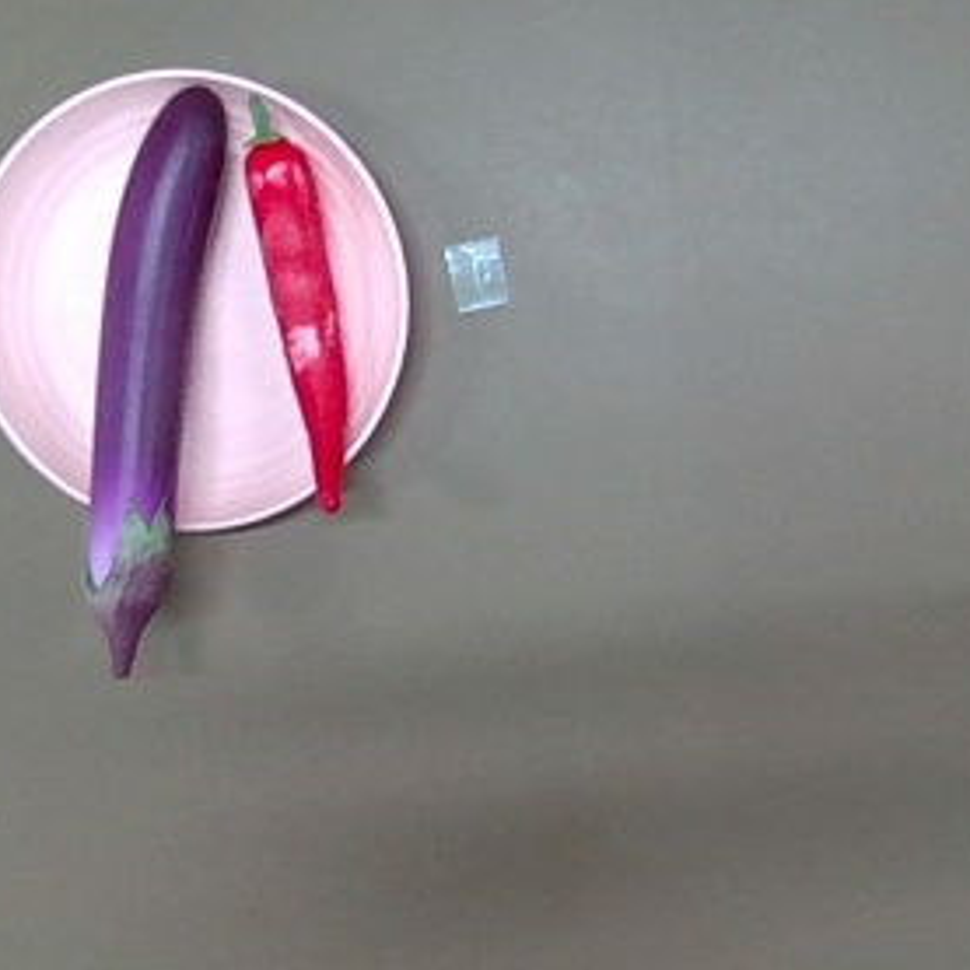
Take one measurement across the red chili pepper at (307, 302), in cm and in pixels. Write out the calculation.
Physical span: about 15.7 cm
Edge pixels: (262, 98), (342, 460)
Apparent span = sqrt((342 - 262)^2 + (460 - 98)^2) = 371 px
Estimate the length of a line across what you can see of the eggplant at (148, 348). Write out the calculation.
Physical span: about 24.3 cm
Edge pixels: (108, 654), (183, 88)
Apparent span = sqrt((183 - 108)^2 + (654 - 88)^2) = 571 px
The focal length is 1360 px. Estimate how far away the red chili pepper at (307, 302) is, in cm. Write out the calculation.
Distance = focal length * physical span / apparent span = 1360 * 15.7 / 371 = 57.6 cm
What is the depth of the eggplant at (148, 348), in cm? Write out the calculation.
Distance = focal length * physical span / apparent span = 1360 * 24.3 / 571 = 57.9 cm
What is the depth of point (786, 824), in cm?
63.2
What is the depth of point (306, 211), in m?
0.58
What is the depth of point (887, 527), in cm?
61.1
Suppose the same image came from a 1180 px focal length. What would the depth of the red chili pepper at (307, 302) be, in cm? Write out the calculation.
Distance = focal length * physical span / apparent span = 1180 * 15.7 / 371 = 49.9 cm
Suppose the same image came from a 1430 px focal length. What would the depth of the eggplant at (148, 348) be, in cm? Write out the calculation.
Distance = focal length * physical span / apparent span = 1430 * 24.3 / 571 = 60.9 cm
